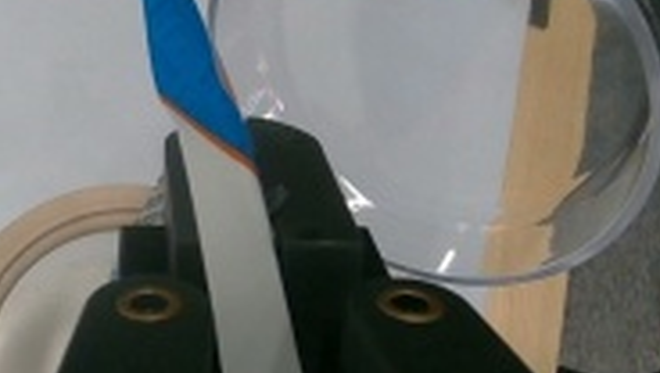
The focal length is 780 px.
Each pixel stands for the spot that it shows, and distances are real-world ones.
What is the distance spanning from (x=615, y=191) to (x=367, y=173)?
4.6cm

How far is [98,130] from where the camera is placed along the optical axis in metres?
0.267

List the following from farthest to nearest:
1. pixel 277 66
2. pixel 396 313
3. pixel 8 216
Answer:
pixel 8 216 → pixel 277 66 → pixel 396 313

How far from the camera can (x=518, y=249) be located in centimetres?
14.7

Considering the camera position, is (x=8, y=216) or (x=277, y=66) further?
(x=8, y=216)

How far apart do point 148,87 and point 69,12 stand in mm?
41

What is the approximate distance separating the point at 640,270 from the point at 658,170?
3.807 feet

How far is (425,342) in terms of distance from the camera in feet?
0.247

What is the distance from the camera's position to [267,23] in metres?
0.131

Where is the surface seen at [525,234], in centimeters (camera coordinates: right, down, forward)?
(3.4, 0.9, 14.7)

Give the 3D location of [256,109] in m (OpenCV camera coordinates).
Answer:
(-0.014, -0.014, 0.147)

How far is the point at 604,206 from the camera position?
0.428ft

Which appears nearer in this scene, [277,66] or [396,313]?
[396,313]

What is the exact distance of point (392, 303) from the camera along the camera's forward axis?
82 mm

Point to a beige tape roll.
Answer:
[19,295]

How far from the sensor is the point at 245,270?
0.091m

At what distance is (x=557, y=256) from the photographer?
140 mm

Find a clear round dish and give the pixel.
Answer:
(471, 66)

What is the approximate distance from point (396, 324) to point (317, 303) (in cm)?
2.0
